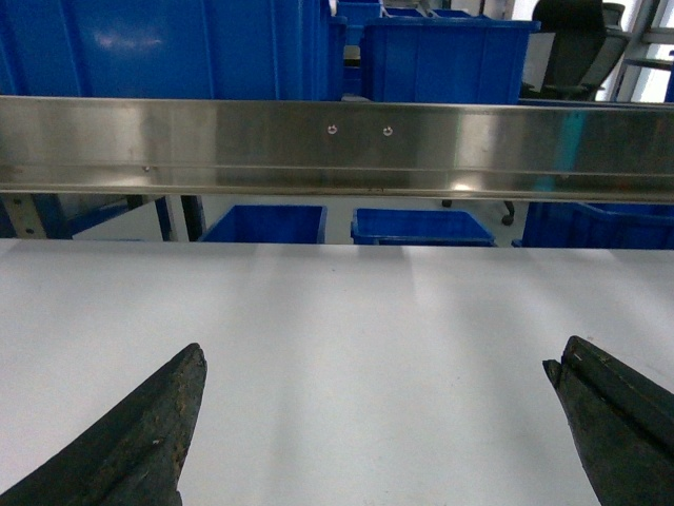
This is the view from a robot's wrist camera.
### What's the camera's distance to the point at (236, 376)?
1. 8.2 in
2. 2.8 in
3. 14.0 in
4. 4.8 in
3

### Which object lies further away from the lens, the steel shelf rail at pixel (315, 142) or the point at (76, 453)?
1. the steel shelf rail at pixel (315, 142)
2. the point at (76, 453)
1

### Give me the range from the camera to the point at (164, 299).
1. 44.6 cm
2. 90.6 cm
1

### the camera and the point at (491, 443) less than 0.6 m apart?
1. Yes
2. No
1

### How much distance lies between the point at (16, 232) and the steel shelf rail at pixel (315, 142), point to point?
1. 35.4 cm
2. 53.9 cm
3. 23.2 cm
2

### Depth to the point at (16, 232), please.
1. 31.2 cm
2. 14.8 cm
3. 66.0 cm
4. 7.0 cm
3

